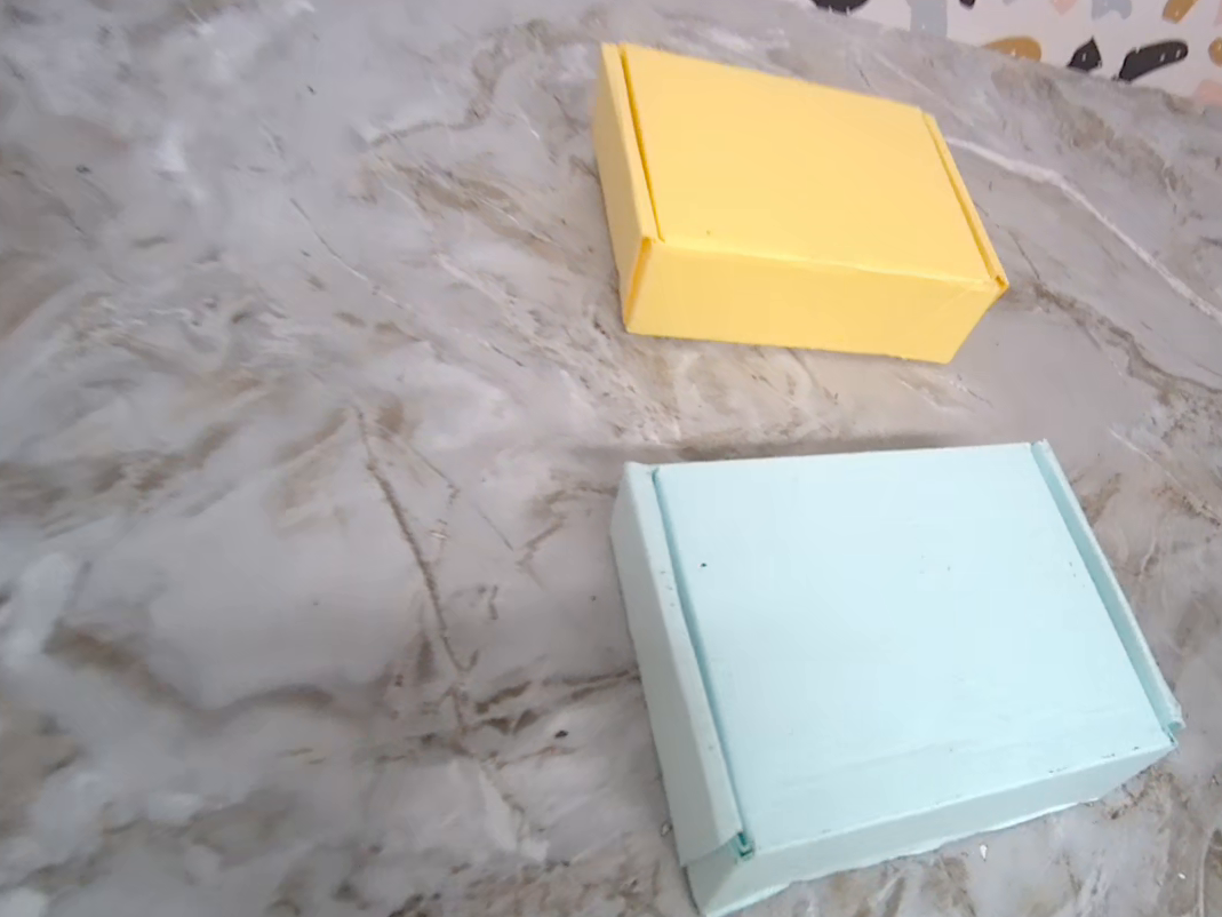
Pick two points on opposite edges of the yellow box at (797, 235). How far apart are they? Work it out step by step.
Actual span ≈ 10.9 cm
Edge pixels: (787, 345), (811, 85)
Apparent span = √((811 - 787)² + (345 - 85)²) = 261 px
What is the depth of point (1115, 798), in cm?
26.6
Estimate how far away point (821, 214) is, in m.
0.292
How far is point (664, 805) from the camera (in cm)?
22.2
